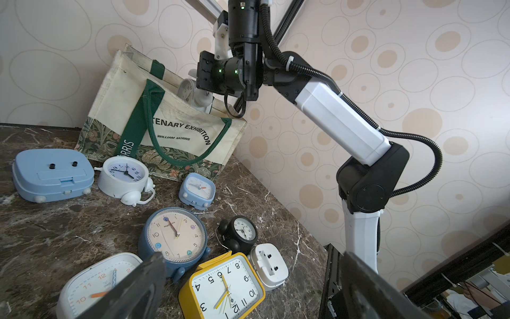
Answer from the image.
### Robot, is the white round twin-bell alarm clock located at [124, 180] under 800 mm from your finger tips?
Yep.

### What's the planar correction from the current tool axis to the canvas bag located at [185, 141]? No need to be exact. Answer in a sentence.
To center the canvas bag located at [185, 141] on the tool axis, the gripper moves 174 mm left and 80 mm down.

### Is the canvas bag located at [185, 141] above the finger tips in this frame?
Yep.

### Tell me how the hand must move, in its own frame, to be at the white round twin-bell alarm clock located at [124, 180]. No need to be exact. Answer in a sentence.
Move 274 mm left, 121 mm down and 260 mm forward.

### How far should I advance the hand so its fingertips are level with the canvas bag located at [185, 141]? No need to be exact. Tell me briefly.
366 mm along the approach axis.

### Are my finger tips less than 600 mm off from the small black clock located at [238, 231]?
Yep.

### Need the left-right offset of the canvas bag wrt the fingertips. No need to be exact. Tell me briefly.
Close to 174 mm left.

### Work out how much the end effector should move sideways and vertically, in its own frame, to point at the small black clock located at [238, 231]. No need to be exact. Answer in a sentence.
The in-plane displacement from the gripper axis to the small black clock located at [238, 231] amounts to 37 mm left and 267 mm down.

